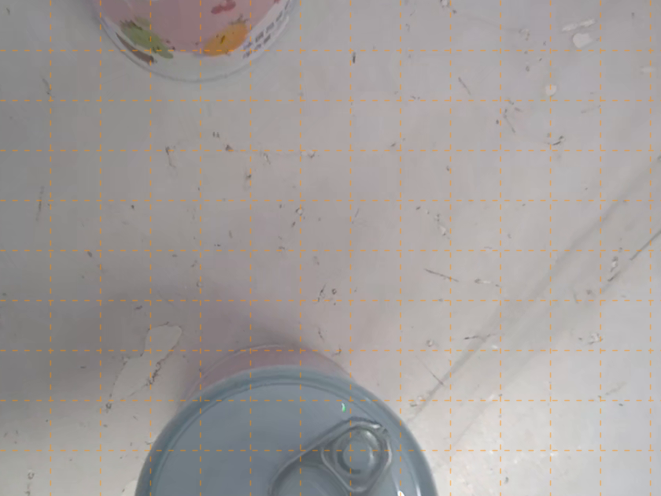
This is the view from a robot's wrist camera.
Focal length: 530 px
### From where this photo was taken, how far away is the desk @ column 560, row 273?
~0.201 meters

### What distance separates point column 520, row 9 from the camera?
~0.206 meters

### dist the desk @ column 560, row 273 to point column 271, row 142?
~0.109 meters

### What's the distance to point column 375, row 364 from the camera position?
~0.189 meters

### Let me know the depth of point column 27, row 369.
~0.171 meters

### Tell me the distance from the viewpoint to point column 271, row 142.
~0.190 meters

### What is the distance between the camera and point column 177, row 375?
~0.179 meters

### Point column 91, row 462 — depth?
~0.172 meters

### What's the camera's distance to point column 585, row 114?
~0.207 meters

